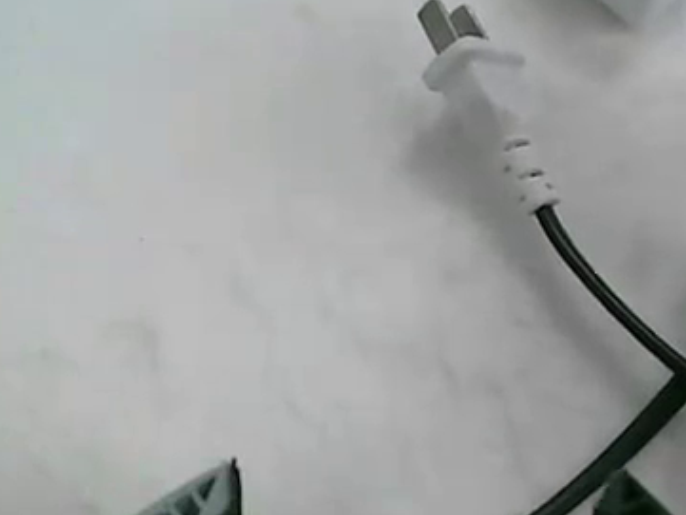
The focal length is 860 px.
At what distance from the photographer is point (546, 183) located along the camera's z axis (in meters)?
0.19

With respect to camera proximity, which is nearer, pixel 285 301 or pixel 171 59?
pixel 285 301

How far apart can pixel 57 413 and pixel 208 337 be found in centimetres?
4.1

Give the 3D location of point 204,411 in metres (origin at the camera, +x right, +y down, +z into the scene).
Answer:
(-0.032, 0.035, 0.194)

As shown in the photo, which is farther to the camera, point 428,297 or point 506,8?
point 506,8

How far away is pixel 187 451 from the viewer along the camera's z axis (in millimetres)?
191

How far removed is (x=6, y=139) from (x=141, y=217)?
1.84 inches

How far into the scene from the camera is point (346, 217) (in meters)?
0.20

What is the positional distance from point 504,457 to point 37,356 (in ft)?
0.37

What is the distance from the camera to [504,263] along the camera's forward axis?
0.20m

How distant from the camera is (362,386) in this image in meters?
0.19

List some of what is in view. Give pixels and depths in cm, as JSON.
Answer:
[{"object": "white two-prong plug", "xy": [462, 54], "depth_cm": 19.3}]

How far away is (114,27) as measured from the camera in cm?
23.4

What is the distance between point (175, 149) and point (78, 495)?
0.290 ft

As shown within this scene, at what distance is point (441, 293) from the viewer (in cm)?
19.5

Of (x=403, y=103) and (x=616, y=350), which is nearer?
(x=616, y=350)

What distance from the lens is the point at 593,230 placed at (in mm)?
195

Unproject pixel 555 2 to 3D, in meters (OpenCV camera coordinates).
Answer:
(0.050, -0.060, 0.215)
